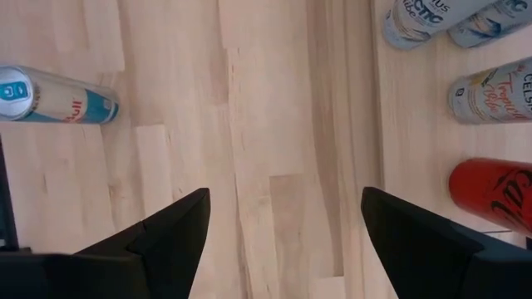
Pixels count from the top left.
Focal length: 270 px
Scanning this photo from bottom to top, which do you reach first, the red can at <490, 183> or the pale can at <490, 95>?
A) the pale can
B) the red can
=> B)
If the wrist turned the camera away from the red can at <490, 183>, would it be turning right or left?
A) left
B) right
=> A)
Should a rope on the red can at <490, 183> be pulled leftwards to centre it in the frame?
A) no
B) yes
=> B)
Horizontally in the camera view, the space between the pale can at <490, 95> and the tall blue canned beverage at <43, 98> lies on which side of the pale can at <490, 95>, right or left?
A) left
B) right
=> A)
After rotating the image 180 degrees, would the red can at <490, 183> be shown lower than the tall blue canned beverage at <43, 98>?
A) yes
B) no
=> B)
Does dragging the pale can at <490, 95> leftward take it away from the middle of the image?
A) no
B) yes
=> A)
